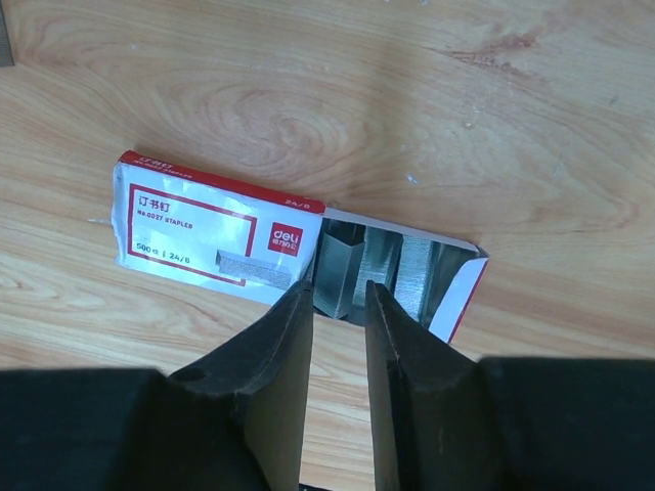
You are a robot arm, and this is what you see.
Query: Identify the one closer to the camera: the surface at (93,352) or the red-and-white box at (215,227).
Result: The red-and-white box at (215,227)
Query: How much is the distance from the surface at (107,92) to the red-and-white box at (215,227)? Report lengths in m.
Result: Approx. 0.055 metres
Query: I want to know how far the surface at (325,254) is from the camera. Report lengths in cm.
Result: Approx. 14.8 centimetres
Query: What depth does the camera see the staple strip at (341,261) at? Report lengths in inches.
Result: Approx. 5.8 inches
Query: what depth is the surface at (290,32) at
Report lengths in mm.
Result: Approx. 128 millimetres
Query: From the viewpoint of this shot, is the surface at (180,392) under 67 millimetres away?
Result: Yes
